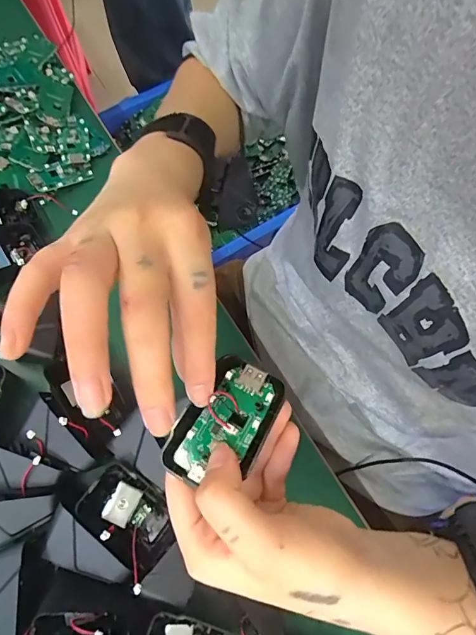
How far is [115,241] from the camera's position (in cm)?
16.7

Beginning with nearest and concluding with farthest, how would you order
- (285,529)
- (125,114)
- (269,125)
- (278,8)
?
(285,529) < (278,8) < (269,125) < (125,114)

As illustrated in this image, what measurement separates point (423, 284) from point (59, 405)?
0.853 feet

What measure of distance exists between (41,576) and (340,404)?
295 mm

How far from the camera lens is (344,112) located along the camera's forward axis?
0.24 metres

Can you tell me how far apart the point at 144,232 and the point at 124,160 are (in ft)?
0.34

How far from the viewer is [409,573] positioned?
0.670ft

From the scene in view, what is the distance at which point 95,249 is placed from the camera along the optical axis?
15.5cm

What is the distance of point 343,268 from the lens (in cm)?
30.2

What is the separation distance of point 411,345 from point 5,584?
12.11 inches

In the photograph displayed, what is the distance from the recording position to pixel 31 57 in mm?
452

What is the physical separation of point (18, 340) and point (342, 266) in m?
0.23

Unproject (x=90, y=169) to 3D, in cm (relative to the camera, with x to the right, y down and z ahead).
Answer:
(-15.6, -15.5, 41.5)

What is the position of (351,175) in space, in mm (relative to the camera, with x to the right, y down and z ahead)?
(70, -88, 259)

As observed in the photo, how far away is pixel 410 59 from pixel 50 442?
31.8cm

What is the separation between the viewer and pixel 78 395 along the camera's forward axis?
14.0 cm

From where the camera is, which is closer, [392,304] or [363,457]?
[392,304]

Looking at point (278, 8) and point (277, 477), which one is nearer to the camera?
point (277, 477)

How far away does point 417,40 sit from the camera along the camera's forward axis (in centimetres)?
20.4

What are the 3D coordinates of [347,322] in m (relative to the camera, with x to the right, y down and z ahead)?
(0.087, 0.005, 0.330)

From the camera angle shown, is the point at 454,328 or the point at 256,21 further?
the point at 256,21

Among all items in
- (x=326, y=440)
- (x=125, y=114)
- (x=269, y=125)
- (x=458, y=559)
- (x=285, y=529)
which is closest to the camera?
(x=285, y=529)

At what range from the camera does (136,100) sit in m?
0.79
